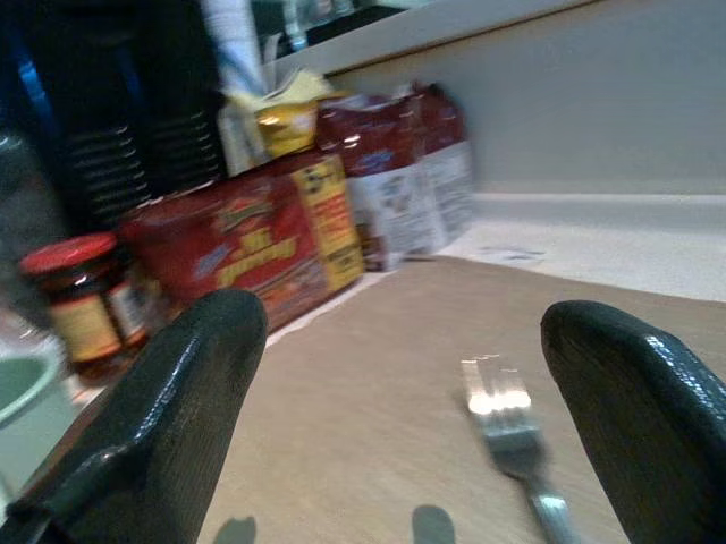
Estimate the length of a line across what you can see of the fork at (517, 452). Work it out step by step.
True size: about 2.7 cm
Edge pixels: (492, 461), (544, 444)
Apparent size = sqrt((544 - 492)^2 + (461 - 444)^2) = 55 px
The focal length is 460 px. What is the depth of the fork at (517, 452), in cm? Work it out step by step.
Distance = focal length * true size / apparent size = 460 * 2.7 / 55 = 22.6 cm
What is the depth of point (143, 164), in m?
0.486
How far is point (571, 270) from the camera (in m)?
0.385
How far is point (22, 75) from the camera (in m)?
0.403
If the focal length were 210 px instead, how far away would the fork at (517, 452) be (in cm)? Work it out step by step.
Distance = focal length * true size / apparent size = 210 * 2.7 / 55 = 10.3 cm
